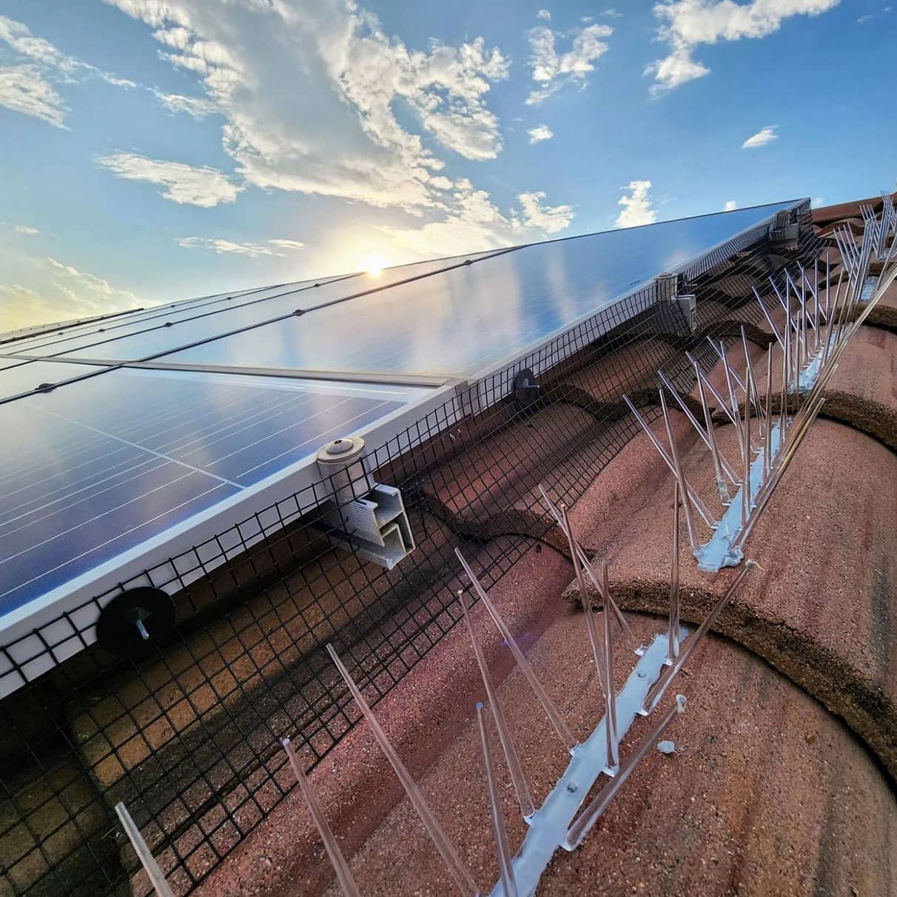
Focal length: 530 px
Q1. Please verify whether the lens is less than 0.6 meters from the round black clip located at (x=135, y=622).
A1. yes

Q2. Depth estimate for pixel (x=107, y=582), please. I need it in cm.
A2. 26.5 centimeters

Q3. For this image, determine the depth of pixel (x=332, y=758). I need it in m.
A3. 0.280 meters

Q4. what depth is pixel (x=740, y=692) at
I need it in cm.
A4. 24.1 centimeters

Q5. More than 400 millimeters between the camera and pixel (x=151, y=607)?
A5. no

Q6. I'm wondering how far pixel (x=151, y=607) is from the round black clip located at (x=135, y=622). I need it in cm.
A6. 0.9 centimeters

